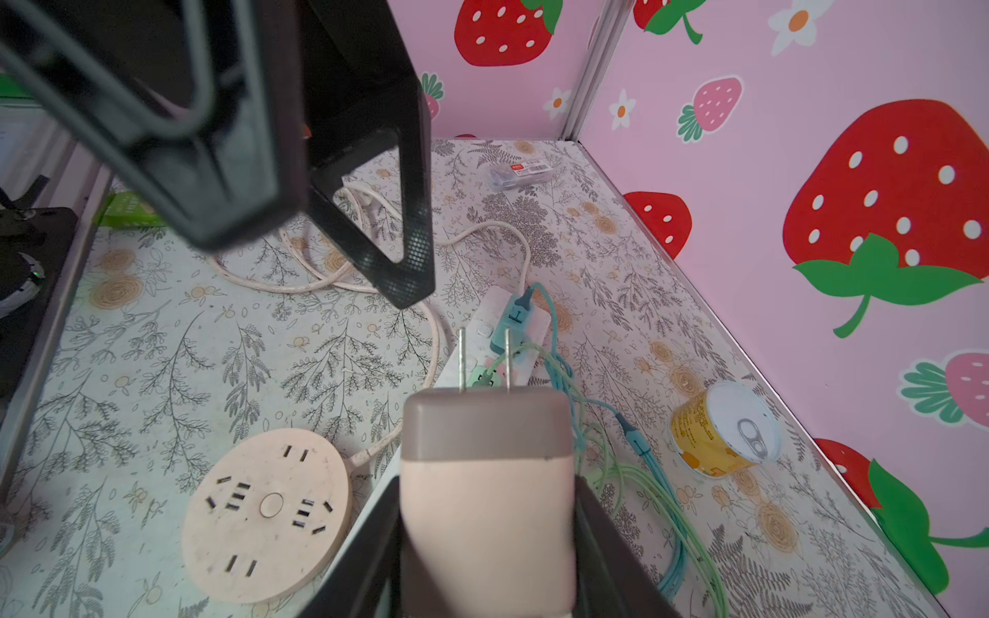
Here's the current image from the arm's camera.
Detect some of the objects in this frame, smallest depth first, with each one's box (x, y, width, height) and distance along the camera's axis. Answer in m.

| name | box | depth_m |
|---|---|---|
| round beige power strip | [182, 428, 170, 176] | 0.239 |
| teal plug | [489, 287, 45, 67] | 0.314 |
| yellow can | [670, 381, 111, 97] | 0.321 |
| teal cable | [519, 282, 208, 335] | 0.328 |
| white power strip | [435, 286, 116, 102] | 0.360 |
| green packet | [99, 191, 67, 38] | 0.369 |
| clear plastic box | [485, 160, 69, 31] | 0.554 |

